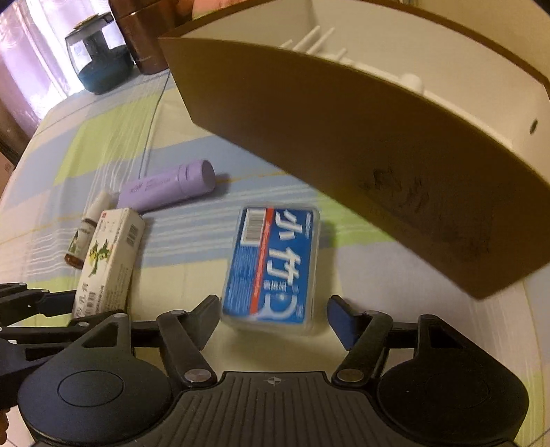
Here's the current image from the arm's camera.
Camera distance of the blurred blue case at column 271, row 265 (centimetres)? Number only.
15.0

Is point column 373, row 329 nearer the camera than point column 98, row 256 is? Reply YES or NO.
YES

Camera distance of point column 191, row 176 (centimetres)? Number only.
20.2

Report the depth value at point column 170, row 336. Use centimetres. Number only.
7.4

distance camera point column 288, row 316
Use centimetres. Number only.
13.4

